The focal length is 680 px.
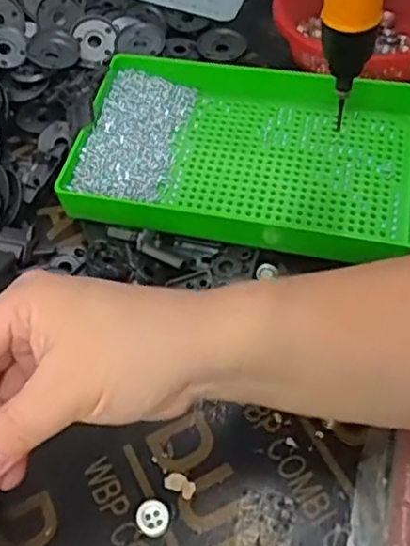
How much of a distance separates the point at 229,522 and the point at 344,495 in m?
0.07

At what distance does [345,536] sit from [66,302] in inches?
7.99

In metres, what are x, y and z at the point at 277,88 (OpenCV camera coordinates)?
(0.057, -0.144, 0.524)

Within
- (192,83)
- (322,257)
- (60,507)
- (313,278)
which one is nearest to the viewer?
(313,278)

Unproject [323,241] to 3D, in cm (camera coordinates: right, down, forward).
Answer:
(7.6, -2.1, 44.5)

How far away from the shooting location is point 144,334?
0.975ft

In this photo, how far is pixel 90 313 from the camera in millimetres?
298

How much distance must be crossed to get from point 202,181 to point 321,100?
11.5 centimetres

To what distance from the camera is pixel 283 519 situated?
0.39 metres

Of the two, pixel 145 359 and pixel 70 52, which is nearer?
pixel 145 359

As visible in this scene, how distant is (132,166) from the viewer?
1.630 feet

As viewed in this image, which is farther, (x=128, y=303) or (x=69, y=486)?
(x=69, y=486)

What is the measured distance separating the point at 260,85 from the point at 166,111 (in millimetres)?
76

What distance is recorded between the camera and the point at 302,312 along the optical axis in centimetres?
32.7

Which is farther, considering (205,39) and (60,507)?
(205,39)

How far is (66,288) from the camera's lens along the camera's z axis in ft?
0.99

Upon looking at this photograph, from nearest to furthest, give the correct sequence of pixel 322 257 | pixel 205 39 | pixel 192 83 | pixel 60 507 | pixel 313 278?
pixel 313 278, pixel 60 507, pixel 322 257, pixel 192 83, pixel 205 39

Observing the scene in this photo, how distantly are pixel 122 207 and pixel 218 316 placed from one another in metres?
0.18

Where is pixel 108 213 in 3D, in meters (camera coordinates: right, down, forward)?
(-0.067, -0.041, 0.470)

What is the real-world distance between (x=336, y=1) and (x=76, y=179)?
21.6 centimetres

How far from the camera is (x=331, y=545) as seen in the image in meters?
0.38

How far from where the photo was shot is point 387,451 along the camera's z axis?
0.40m

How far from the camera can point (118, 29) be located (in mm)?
572
